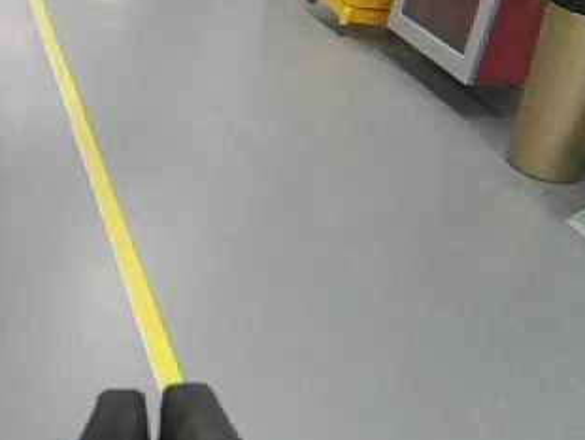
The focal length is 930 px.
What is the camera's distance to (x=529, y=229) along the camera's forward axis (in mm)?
2717

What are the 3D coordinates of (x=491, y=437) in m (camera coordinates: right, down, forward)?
(0.365, 0.405, 1.829)

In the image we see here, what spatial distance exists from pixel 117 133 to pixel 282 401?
1.202 meters

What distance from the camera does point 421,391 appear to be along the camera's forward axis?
6.238 feet

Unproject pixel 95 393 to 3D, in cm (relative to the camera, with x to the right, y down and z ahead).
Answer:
(-35.2, 31.3, 165.0)

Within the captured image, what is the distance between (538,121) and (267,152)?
0.859m

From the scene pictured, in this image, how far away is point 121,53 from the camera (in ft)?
10.827

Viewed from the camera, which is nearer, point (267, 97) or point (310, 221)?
point (310, 221)

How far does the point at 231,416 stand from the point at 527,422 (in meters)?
0.597

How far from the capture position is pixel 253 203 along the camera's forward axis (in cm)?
247.6

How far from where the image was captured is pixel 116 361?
5.716ft

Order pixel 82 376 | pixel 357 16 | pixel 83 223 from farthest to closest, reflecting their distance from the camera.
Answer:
pixel 357 16 > pixel 83 223 > pixel 82 376

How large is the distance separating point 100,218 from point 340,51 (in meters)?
1.901

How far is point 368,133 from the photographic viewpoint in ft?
10.202

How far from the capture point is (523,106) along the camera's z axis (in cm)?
307.6

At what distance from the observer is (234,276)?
212.5cm

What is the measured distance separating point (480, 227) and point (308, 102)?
85.8cm

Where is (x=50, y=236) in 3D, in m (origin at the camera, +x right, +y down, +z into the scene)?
(-0.552, 0.039, 2.089)

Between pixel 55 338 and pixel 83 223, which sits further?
pixel 83 223

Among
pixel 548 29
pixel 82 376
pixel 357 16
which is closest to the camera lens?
pixel 82 376

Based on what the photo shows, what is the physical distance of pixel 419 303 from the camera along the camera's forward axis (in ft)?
7.261

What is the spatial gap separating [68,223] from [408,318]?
80.7 centimetres

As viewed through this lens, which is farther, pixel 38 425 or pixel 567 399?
pixel 567 399
